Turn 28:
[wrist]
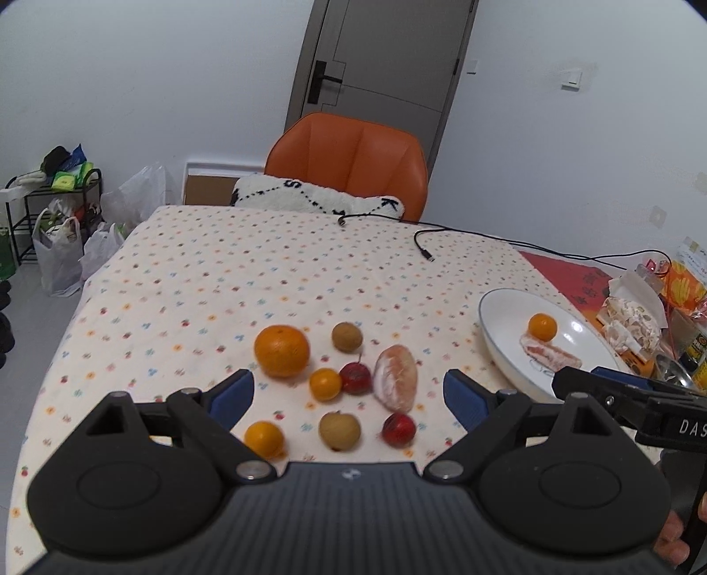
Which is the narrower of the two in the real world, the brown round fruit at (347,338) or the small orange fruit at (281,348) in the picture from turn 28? The brown round fruit.
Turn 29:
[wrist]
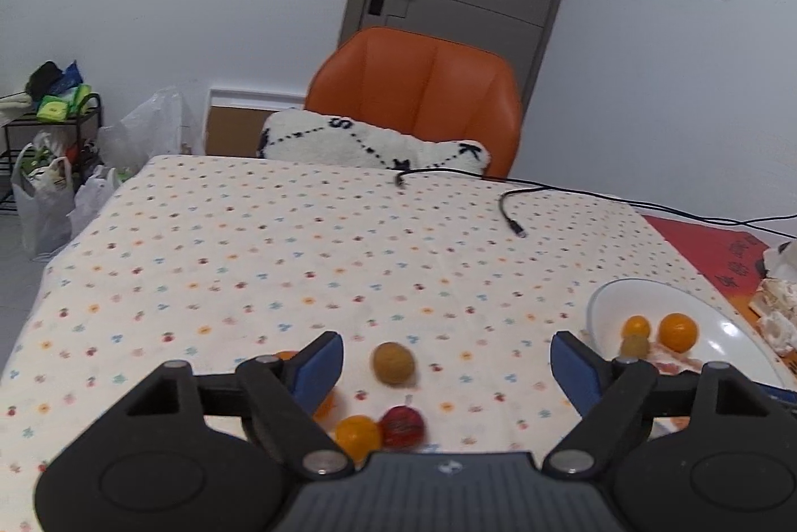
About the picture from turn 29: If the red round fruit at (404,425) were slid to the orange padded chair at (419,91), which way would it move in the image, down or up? Up.
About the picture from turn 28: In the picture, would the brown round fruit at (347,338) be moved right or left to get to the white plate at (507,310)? Right.
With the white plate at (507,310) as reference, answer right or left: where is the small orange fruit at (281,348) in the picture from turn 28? Left.
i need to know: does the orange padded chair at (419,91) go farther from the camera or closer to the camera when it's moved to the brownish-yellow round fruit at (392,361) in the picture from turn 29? Closer.
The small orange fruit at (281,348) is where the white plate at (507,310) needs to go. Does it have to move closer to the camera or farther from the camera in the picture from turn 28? Closer.
